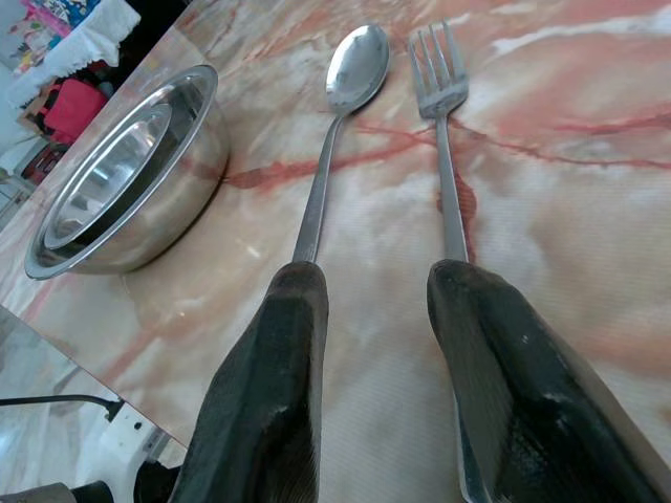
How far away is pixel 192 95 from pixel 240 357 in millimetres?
262

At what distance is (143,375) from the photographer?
7.63 inches

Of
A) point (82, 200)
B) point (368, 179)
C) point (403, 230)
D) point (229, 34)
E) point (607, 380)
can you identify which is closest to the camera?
point (607, 380)

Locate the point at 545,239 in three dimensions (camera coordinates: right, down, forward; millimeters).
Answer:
(60, -3, 121)

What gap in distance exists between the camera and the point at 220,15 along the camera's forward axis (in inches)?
22.31

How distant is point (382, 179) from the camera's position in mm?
179

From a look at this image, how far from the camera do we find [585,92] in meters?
0.143

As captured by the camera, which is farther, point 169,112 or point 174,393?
point 169,112

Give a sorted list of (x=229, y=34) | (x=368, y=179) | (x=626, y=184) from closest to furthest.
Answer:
(x=626, y=184)
(x=368, y=179)
(x=229, y=34)

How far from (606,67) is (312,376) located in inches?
5.87

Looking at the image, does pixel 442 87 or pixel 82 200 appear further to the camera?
pixel 82 200

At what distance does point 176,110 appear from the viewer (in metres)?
0.283

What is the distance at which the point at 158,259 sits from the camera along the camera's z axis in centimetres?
25.3

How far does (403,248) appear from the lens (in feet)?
0.489

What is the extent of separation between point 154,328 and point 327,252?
4.07 inches

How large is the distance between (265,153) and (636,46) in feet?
0.601

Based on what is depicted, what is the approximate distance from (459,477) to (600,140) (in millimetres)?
106

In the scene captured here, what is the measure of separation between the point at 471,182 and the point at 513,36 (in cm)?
8.4

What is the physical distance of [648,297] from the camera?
9.9cm

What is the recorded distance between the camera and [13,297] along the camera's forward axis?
1.229ft

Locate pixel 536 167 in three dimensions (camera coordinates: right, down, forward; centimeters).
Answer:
(6.5, -2.7, 13.7)

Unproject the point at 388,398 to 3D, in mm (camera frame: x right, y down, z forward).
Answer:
(15, 42, 120)

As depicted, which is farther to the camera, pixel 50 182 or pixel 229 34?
pixel 50 182
